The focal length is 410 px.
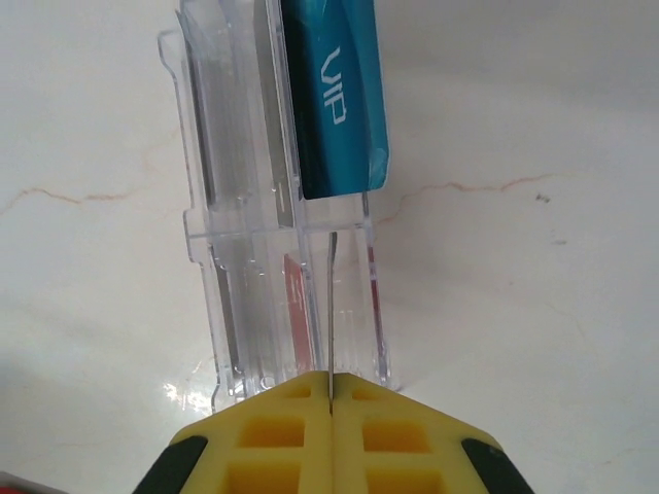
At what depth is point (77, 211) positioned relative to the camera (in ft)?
0.800

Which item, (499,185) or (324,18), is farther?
(499,185)

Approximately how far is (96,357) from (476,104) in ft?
0.876

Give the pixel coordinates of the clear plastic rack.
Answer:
(220, 206)

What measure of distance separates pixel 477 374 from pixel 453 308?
0.125 feet

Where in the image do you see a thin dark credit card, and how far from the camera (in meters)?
[331, 317], 0.222 meters

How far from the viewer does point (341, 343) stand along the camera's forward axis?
0.225 m

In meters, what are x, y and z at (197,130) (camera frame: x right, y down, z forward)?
(-0.073, -0.065, 0.225)

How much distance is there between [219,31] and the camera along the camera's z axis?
0.709ft

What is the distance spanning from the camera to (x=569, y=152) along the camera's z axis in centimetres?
19.5

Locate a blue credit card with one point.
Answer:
(334, 103)

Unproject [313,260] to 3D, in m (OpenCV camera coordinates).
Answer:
(-0.008, 0.008, 0.221)

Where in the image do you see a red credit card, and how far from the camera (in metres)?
[299,310], 0.225 metres

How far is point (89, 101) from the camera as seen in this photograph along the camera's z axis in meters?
0.234

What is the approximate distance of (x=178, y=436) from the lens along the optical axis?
0.064 meters

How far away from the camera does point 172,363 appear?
245 millimetres

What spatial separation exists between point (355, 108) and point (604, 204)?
15.3 cm

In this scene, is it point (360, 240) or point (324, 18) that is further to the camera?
point (360, 240)

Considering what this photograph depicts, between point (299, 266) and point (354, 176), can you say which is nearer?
point (354, 176)

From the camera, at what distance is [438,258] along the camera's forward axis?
0.211m
